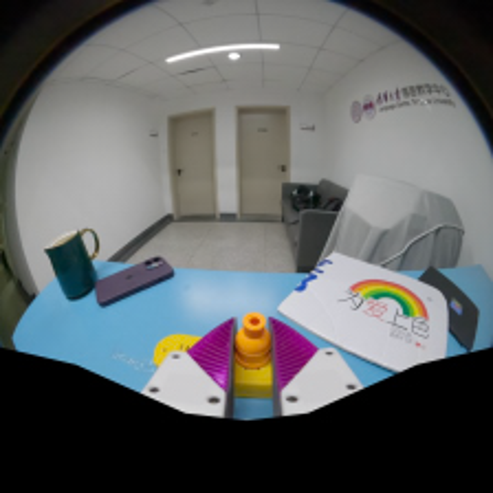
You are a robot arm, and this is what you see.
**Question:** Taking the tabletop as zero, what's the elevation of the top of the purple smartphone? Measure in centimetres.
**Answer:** 1.6 centimetres.

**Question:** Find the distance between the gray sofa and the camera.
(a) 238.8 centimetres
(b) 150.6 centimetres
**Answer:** (b)

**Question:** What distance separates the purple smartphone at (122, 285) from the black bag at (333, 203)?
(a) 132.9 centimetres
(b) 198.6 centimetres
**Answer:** (b)

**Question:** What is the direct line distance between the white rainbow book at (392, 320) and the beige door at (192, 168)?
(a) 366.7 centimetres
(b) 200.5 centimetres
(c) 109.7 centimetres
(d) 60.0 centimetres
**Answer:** (a)

